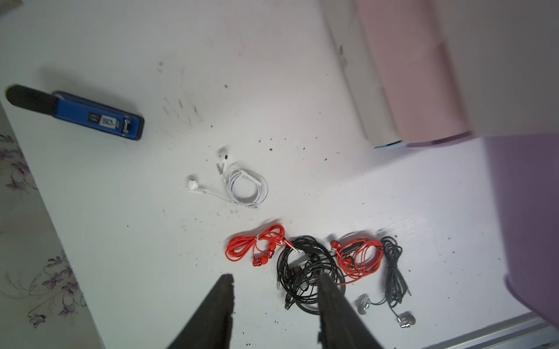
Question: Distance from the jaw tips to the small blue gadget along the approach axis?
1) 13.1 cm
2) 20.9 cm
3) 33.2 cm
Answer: 2

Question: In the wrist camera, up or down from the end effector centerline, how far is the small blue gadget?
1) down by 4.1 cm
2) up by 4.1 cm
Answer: 2

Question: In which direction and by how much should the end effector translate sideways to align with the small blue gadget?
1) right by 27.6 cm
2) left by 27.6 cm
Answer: 2

